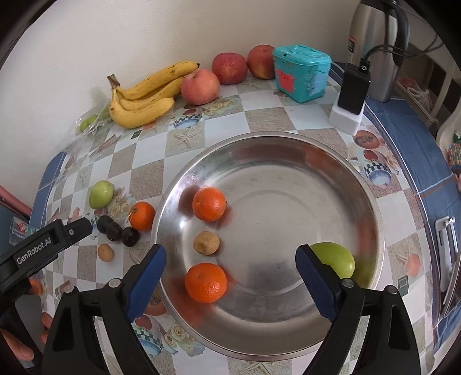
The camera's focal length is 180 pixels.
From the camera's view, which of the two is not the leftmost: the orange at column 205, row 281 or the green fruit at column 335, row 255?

the green fruit

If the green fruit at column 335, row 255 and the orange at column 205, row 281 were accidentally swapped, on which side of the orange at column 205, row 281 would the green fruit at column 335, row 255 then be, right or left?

left

